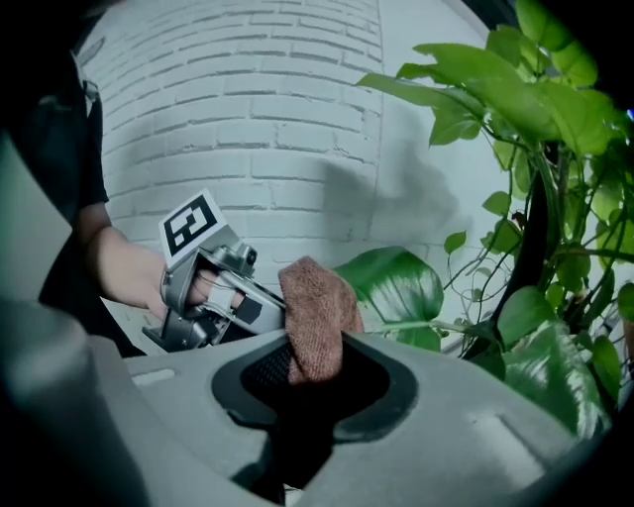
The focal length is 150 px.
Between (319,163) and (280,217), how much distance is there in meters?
0.144

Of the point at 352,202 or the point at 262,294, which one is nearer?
the point at 262,294

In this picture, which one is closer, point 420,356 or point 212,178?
point 420,356

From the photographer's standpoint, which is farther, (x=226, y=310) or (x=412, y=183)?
(x=412, y=183)

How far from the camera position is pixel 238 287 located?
111mm

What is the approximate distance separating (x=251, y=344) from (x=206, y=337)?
78 millimetres

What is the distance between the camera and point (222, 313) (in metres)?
0.108

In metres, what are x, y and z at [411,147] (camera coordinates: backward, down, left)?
(-0.306, -0.282, -0.243)

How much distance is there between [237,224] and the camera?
12.01 inches

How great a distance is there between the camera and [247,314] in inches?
4.23

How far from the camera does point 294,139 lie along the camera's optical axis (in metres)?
0.265

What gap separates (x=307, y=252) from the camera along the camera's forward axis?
0.364 metres

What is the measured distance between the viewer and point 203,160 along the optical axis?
0.781 ft

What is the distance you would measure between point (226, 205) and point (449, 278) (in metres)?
0.837

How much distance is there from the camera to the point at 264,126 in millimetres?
241

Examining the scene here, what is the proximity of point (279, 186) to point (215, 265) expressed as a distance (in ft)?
0.799

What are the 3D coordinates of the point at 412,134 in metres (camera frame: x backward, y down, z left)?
(-0.293, -0.317, -0.247)
